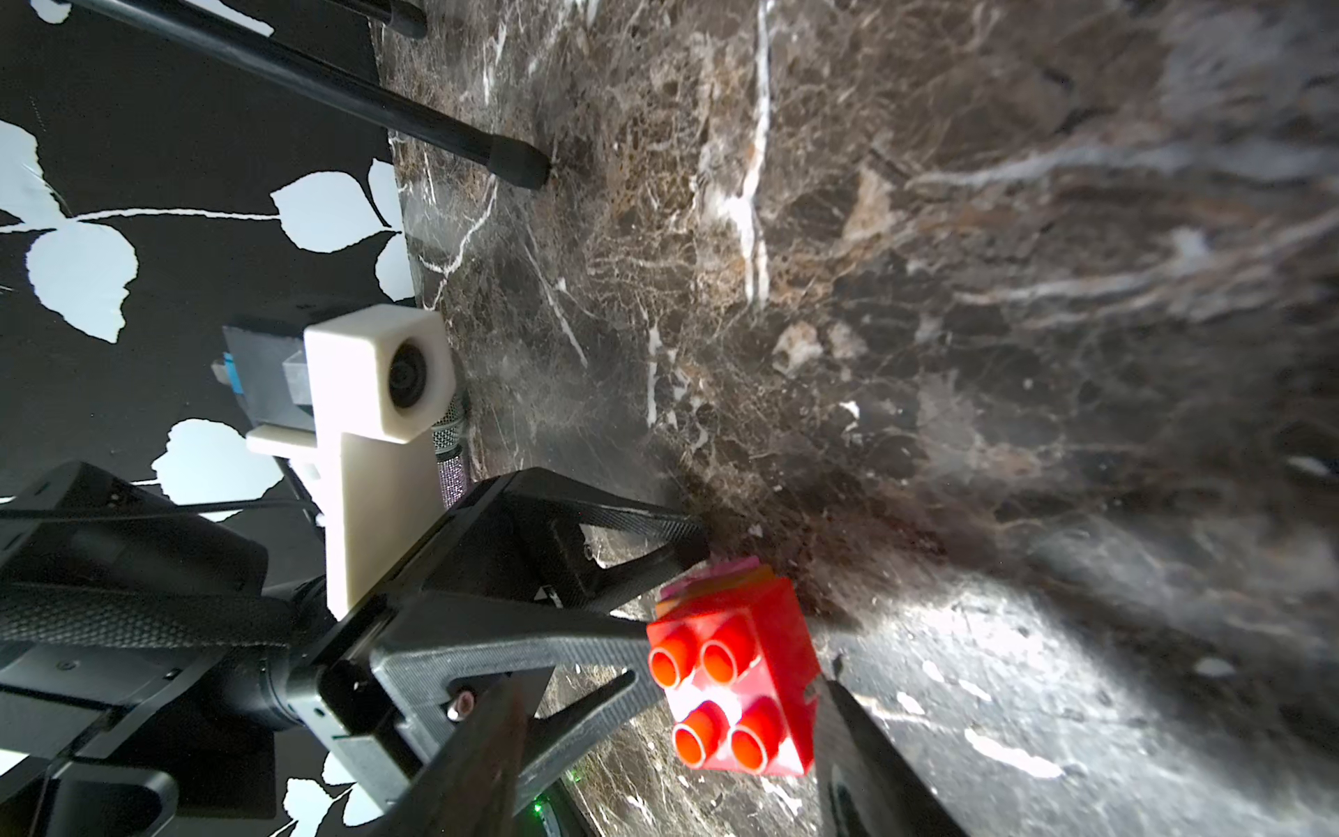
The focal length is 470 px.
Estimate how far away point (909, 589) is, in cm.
11.9
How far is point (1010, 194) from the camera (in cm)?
8.9
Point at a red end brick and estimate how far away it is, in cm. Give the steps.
Pixel: (730, 688)
Endpoints: (670, 707), (819, 666)
Span in the image = √((819 − 670)² + (707 − 666)²) = 155 px
Physical span ≈ 3.8 cm
Distance from the camera = focal length × physical span ÷ span in the image = 470 × 3.8 ÷ 155 = 11.5 cm
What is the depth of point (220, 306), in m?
0.455
